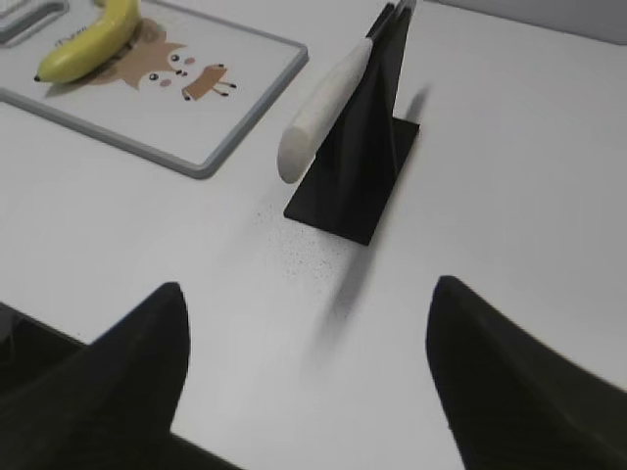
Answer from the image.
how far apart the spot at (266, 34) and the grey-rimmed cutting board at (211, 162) 21.2 cm
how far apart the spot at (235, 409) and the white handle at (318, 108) 20.1 cm
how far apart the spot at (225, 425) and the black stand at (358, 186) 21.4 cm
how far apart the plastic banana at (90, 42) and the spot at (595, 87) 53.7 cm
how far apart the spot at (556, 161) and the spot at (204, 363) 36.3 cm
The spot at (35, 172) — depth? 43.9 cm
